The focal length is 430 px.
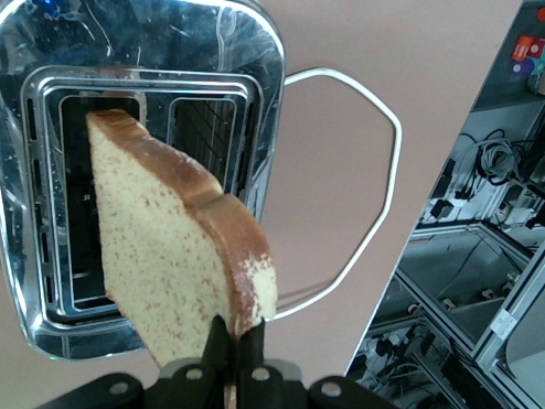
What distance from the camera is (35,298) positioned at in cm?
25.4

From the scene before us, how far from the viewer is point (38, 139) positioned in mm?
201

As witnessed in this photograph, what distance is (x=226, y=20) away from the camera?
0.684 ft

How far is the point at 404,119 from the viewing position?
1.848ft

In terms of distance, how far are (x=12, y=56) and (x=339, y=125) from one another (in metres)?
0.39

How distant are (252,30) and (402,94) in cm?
36.9

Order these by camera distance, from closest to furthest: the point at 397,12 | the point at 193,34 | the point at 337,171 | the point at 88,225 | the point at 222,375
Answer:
1. the point at 222,375
2. the point at 193,34
3. the point at 88,225
4. the point at 397,12
5. the point at 337,171

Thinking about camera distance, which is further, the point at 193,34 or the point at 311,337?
the point at 311,337

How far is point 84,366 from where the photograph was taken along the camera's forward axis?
21.43 inches

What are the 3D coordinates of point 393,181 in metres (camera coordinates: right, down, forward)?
(0.175, -0.034, 0.619)

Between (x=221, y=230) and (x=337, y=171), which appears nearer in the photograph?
(x=221, y=230)

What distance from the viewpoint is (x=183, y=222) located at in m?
0.16

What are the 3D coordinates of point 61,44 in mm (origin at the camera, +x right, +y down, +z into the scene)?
(-93, -70, 182)

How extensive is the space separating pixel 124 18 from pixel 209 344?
0.15 metres

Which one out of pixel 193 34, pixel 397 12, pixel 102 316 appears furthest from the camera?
pixel 397 12

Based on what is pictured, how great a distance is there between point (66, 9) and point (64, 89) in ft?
0.12

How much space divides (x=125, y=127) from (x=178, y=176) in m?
0.05

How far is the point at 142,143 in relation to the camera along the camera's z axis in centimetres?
18.7

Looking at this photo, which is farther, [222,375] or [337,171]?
[337,171]

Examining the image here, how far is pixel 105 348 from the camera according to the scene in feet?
0.96

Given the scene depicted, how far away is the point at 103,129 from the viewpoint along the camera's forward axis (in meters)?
0.20

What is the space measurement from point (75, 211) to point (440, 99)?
50.1 centimetres

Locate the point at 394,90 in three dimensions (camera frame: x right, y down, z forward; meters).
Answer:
(0.152, -0.142, 0.529)
